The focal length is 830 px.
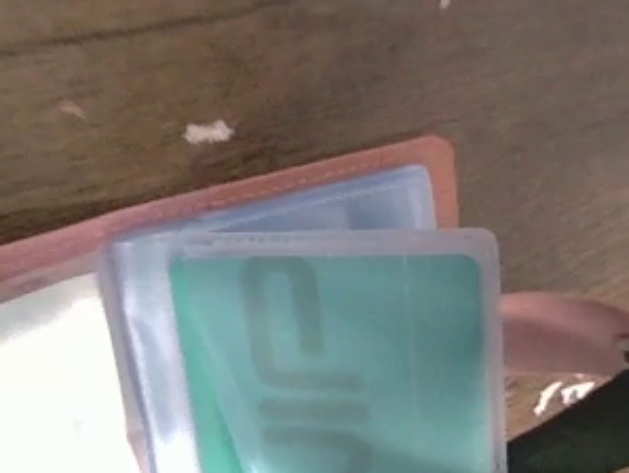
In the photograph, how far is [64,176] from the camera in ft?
0.464

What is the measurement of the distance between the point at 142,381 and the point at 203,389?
1.2 centimetres

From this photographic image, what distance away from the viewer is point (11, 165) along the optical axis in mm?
136

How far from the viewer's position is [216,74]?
0.154 meters

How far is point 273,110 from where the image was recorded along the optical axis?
162 millimetres

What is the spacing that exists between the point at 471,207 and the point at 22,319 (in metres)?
0.106

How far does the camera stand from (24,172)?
0.138 meters

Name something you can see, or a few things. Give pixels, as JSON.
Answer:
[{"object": "teal card", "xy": [342, 425]}]

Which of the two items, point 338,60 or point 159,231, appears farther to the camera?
point 338,60

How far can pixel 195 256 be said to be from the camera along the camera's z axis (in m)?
0.145

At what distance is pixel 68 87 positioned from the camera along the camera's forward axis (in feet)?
0.460

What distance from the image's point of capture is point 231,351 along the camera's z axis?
146 mm

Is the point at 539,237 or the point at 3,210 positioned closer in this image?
the point at 3,210

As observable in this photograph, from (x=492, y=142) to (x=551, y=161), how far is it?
0.068ft

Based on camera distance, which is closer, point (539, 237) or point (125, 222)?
point (125, 222)

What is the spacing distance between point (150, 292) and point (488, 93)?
0.303 ft

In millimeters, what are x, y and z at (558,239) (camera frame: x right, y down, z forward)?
(62, 1, 211)

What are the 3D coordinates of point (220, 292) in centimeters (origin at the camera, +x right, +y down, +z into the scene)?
(-1.6, 1.0, 14.4)
